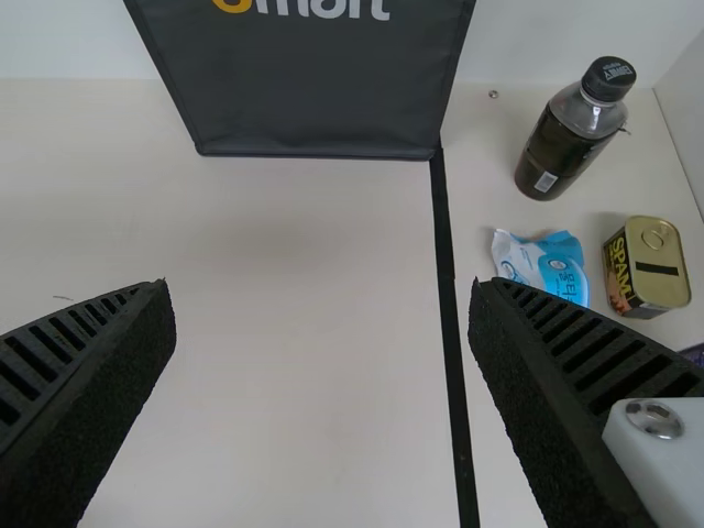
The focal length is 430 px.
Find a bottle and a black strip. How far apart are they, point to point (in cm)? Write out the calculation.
Bottle: at (585, 114), depth ~ 41.7 cm
Black strip: at (468, 505), depth ~ 38.4 cm
Difference in the image plane ~ 38.2 cm
Depth difference = 41.7 - 38.4 = 3.3 cm
Straight-line distance = sqrt(difference in the image plane**2 + depth difference**2) = sqrt(38.2**2 + 3.3**2) = 38.3 cm
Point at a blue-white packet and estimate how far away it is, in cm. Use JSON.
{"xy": [548, 264], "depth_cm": 42.9}
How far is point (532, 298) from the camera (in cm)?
10.2
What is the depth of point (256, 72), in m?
0.43
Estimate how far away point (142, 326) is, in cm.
9.6
